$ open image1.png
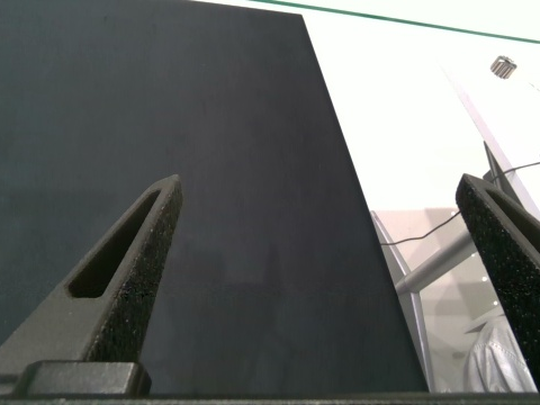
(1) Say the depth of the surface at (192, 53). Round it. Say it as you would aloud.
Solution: sixty-one centimetres
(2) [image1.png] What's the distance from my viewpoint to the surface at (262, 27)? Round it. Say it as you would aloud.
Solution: sixty-nine centimetres
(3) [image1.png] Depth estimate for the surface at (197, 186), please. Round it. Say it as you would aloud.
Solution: forty-seven centimetres
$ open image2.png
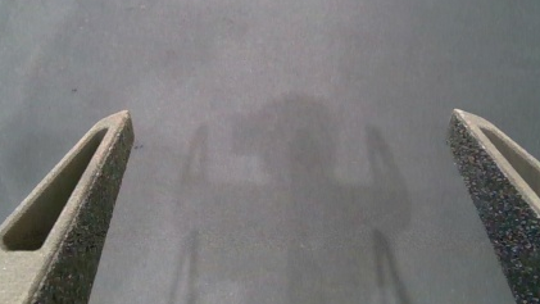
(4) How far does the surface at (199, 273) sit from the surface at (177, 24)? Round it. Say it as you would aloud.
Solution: sixteen centimetres
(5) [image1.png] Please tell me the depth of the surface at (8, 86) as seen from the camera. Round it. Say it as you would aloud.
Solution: fifty centimetres
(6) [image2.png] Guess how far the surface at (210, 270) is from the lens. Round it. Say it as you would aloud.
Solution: twenty-two centimetres
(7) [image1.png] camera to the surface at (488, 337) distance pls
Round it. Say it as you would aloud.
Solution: eighty centimetres
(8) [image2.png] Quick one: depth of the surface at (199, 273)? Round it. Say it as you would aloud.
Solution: twenty-two centimetres
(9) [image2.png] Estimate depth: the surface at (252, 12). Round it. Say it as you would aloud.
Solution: twenty-eight centimetres
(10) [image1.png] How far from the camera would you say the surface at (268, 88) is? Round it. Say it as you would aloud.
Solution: sixty centimetres
